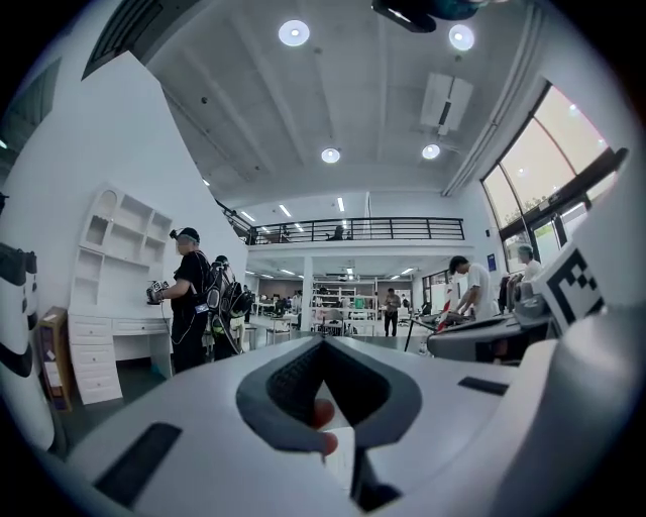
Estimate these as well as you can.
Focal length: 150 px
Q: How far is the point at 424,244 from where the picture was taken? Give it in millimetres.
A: 4370 millimetres.
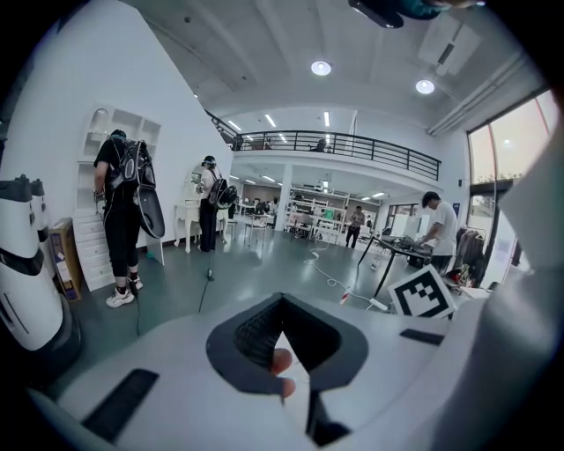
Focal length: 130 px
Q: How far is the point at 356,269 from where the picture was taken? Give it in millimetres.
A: 2639 millimetres.
